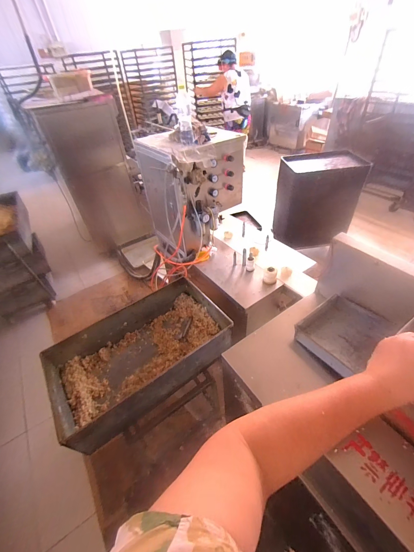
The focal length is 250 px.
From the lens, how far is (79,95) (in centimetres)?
211.5

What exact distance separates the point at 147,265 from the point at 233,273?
1.62 meters

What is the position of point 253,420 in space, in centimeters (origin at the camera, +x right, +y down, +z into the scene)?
(5.9, 18.3, 31.1)

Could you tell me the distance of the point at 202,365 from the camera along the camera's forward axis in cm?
112.1

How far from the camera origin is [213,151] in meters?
1.22

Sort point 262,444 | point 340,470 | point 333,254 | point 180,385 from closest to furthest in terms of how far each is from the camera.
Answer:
point 262,444 < point 340,470 < point 333,254 < point 180,385

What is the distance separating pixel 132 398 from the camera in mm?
985

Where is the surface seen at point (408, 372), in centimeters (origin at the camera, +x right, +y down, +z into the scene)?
(26.2, 12.5, 32.0)

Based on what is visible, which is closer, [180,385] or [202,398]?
[180,385]

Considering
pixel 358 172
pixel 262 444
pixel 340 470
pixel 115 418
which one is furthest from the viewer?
pixel 358 172

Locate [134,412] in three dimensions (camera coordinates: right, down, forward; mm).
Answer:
(-296, 558, 1007)

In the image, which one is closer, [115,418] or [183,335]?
[115,418]

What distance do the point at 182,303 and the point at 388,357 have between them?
1135 millimetres

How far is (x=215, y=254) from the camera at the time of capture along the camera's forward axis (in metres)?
1.52

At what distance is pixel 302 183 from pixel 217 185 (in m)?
1.05

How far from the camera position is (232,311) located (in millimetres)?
1241

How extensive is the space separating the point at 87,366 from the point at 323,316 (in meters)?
1.10

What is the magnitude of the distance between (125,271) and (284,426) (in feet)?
8.84

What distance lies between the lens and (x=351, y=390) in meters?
0.33

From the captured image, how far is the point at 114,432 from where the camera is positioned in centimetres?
98.2

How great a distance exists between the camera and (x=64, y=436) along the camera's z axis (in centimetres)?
86.0

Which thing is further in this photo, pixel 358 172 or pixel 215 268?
pixel 358 172

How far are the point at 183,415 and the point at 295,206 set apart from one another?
6.079 feet
